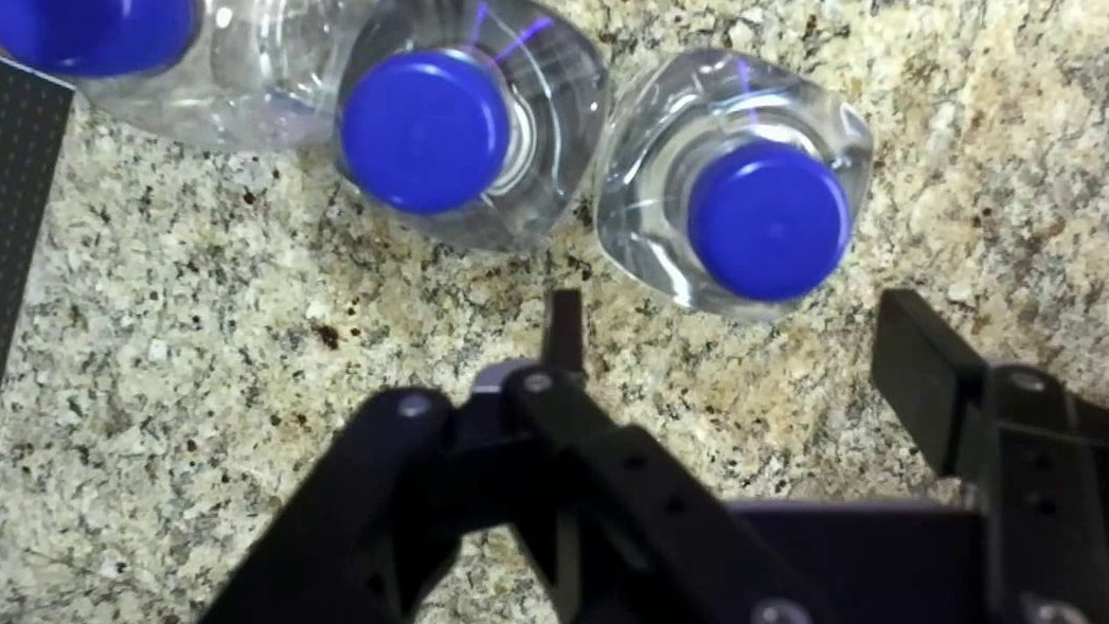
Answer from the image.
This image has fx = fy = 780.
**What's the minimum gripper opening that fits around the blue bottle cap at pixel column 423, row 118?**
Roughly 30 mm.

